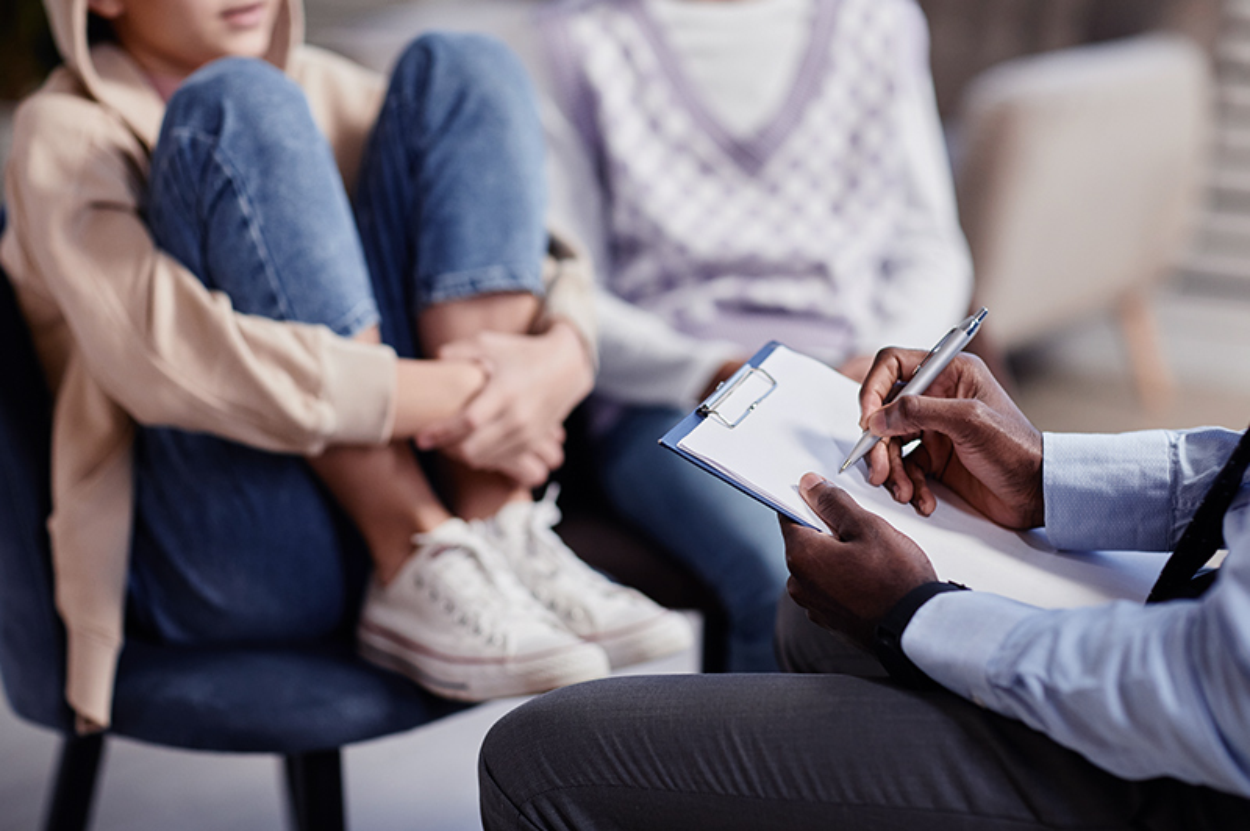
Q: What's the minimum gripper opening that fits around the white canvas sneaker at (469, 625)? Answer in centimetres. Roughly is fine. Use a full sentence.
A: From the image, the width of the white canvas sneaker at (469, 625) is estimated at 11 cm.
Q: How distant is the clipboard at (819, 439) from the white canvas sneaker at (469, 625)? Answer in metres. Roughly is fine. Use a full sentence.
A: Going straight from the white canvas sneaker at (469, 625) to the clipboard at (819, 439) covers 0.31 m.
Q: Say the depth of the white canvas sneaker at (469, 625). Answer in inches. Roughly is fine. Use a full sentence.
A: In camera coordinates, the white canvas sneaker at (469, 625) has a depth of 49 in.
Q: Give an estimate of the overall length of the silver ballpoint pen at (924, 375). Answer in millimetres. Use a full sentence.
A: The span of the silver ballpoint pen at (924, 375) along its longest direction is 133 mm.
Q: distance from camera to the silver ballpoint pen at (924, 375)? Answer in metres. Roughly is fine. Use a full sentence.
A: The silver ballpoint pen at (924, 375) appears at a camera distance of 1.05 m.
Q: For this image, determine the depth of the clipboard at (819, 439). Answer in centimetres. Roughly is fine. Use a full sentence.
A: The z-distance from the camera to the clipboard at (819, 439) is 107 cm.
